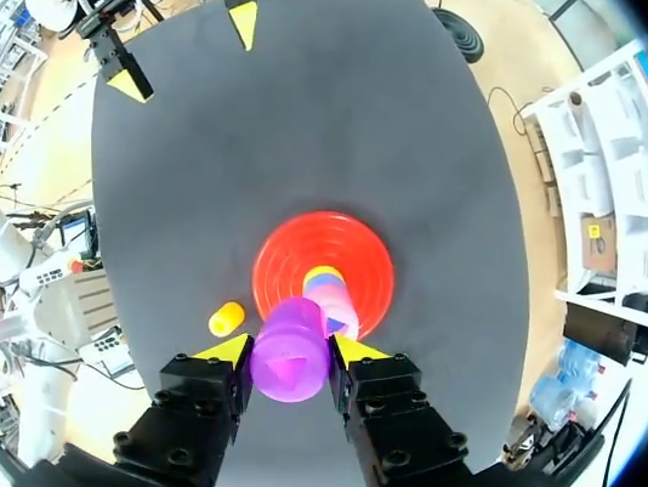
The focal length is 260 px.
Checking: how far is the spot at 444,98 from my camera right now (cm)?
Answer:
Somewhere near 31.1 cm.
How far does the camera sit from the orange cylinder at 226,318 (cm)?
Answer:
I'd say 26.9 cm.
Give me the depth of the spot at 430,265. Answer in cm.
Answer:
I'd estimate 32.0 cm.
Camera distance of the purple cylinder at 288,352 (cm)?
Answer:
8.2 cm, roughly.
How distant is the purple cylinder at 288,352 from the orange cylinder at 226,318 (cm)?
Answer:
Just about 21.6 cm.
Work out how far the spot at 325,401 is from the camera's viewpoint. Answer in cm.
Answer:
Maybe 32.3 cm.
